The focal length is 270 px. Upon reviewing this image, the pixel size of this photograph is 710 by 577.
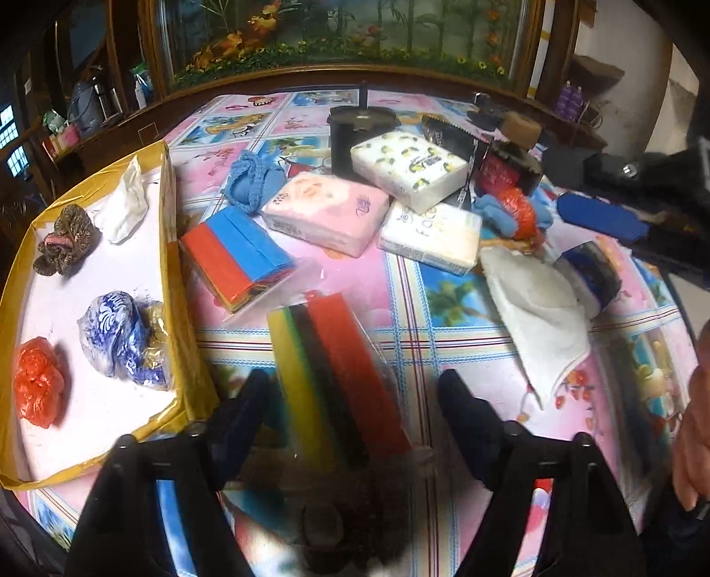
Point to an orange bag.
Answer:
[38,382]

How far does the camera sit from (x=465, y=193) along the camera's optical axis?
0.193 meters

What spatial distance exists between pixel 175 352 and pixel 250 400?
38 mm

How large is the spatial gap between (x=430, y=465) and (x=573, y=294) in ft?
0.463

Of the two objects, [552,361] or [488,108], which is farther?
[488,108]

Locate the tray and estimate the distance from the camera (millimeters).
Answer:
(171, 249), 139 millimeters

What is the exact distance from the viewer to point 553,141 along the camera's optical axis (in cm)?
36.1

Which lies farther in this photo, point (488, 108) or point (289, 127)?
point (488, 108)

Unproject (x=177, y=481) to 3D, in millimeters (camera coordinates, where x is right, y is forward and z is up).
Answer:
(-45, 47, -46)

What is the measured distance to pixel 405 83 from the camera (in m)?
0.922

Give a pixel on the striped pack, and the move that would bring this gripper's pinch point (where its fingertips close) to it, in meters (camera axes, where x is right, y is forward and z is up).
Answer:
(337, 377), offset (-0.007, -0.010, -0.001)

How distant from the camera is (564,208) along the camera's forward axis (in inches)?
4.56

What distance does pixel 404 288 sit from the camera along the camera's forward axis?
168 mm

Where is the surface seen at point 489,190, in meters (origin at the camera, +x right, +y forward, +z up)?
(0.124, 0.215, 0.101)

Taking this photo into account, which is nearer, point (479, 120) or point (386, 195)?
point (386, 195)

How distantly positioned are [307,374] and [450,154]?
0.172m

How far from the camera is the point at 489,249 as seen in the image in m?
0.161

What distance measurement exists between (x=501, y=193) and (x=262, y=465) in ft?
0.811

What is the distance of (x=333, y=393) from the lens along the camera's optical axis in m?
0.117

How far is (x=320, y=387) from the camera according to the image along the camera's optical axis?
0.389 ft
